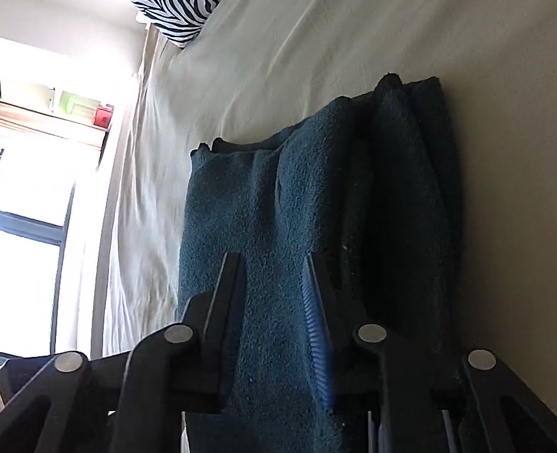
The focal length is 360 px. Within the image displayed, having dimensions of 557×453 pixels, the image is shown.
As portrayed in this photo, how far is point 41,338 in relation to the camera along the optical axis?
205.3 centimetres

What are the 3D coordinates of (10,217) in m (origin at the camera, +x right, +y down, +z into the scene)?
(-1.956, 0.023, 2.138)

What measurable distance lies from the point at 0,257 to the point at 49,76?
1311 mm

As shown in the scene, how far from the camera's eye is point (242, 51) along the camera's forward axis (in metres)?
0.441

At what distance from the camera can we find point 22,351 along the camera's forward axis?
1.921 meters

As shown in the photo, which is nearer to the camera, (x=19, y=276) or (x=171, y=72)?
(x=171, y=72)

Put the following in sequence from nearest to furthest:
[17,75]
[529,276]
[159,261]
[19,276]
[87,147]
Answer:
[529,276] → [159,261] → [17,75] → [19,276] → [87,147]

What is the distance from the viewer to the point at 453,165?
6.52 inches

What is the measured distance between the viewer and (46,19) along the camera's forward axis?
165.9 cm

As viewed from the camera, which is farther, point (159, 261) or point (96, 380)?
point (159, 261)

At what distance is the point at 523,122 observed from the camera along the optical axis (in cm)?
14.0

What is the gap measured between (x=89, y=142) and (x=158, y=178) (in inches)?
86.99

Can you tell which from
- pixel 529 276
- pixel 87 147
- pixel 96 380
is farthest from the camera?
pixel 87 147

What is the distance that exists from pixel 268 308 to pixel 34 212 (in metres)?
2.727

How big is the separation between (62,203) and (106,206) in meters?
1.082

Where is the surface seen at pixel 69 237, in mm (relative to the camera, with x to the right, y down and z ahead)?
(-1496, 129, 2317)

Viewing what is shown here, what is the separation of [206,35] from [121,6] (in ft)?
5.897

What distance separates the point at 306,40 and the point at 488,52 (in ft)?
0.649

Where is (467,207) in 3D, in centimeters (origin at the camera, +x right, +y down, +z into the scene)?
(9.4, -0.7, 16.4)

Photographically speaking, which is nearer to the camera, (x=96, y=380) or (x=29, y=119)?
(x=96, y=380)

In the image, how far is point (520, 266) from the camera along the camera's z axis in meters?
0.136

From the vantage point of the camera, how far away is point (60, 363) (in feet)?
0.229

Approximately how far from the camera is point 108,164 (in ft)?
6.262
